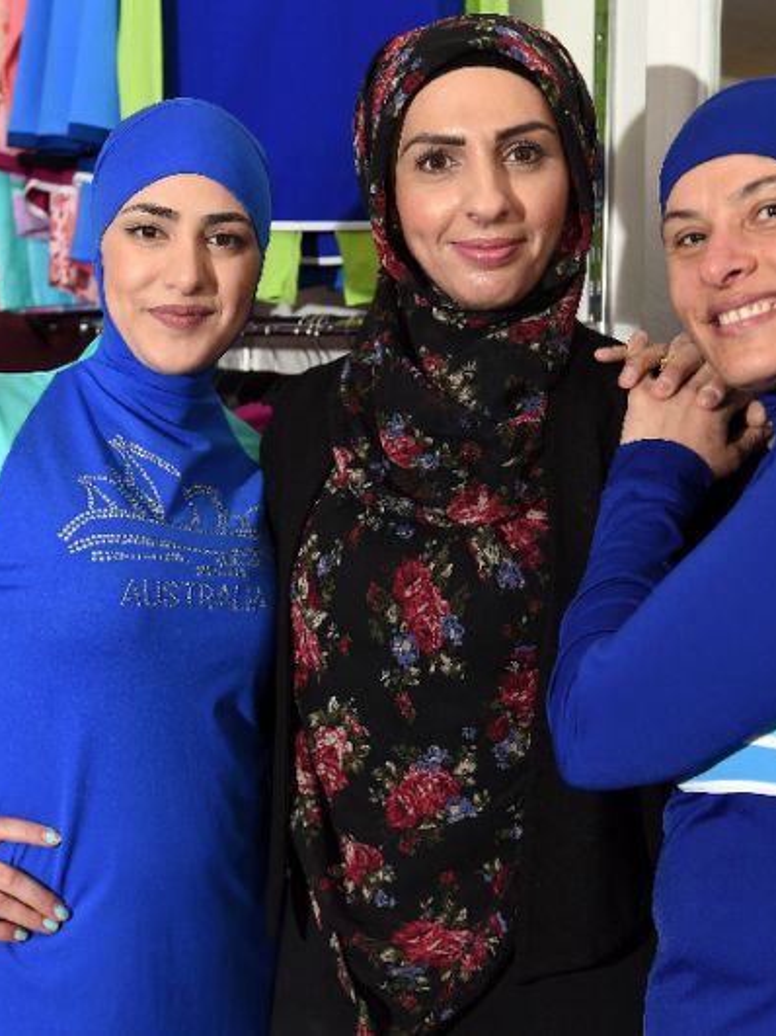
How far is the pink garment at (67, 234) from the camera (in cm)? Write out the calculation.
Edges: (66, 186), (76, 302)
Actual span: about 20.7 cm
Apparent span = sqrt((76 - 66)^2 + (302 - 186)^2) = 116 px
Focal length: about 1420 px
Distance from the camera = focal length * actual span / apparent span = 1420 * 20.7 / 116 = 253.4 cm
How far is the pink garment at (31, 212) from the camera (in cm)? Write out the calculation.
Edges: (27, 181), (27, 237)
Actual span: about 10.6 cm
Apparent span = 237 - 181 = 56 px
Distance from the camera = focal length * actual span / apparent span = 1420 * 10.6 / 56 = 268.8 cm
